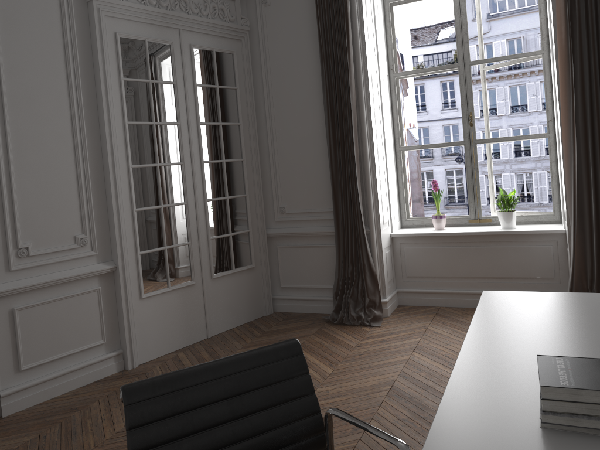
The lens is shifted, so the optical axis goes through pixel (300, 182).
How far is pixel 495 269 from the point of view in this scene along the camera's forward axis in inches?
180

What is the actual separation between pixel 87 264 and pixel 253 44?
2.57m

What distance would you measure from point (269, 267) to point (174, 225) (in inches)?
45.5

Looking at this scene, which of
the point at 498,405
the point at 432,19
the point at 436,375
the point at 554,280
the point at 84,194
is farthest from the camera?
the point at 432,19

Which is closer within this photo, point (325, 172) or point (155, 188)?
point (155, 188)

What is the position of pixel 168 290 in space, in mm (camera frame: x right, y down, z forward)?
(-1050, 862, 4135)

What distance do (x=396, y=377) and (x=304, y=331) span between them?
48.6 inches

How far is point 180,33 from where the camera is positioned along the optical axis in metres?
4.35

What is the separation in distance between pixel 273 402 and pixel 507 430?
0.56 m

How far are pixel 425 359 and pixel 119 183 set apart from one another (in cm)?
253

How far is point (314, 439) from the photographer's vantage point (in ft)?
4.41

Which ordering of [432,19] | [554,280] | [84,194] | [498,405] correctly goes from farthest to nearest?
1. [432,19]
2. [554,280]
3. [84,194]
4. [498,405]

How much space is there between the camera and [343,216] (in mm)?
4650

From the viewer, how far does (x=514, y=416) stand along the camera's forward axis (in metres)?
1.24

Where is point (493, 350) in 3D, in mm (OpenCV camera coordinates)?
(624, 538, 1668)

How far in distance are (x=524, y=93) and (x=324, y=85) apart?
156 inches

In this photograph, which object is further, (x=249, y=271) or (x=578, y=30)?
(x=249, y=271)

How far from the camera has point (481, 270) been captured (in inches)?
181

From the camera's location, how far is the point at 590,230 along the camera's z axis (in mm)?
3774

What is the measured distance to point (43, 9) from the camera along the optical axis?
3.55m

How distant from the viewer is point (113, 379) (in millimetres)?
3674

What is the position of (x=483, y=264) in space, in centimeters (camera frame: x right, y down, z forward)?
(163, 72, 460)
